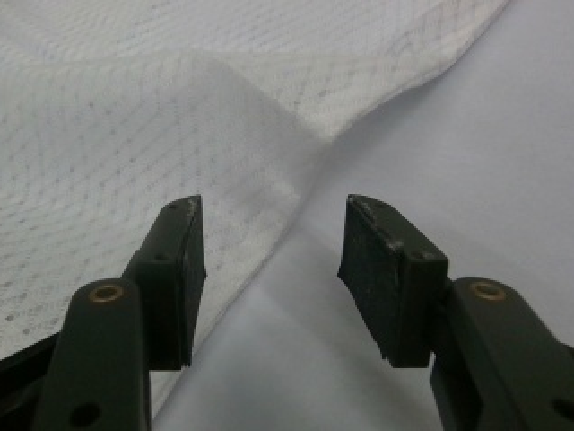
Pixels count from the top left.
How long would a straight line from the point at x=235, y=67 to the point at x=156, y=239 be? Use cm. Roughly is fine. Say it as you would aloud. eight centimetres
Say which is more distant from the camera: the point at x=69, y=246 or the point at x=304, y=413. the point at x=69, y=246
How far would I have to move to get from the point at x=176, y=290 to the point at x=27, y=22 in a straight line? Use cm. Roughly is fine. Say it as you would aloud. twenty-three centimetres
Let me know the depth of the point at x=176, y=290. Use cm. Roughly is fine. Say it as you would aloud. seven centimetres
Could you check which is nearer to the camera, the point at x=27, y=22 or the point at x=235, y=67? the point at x=235, y=67
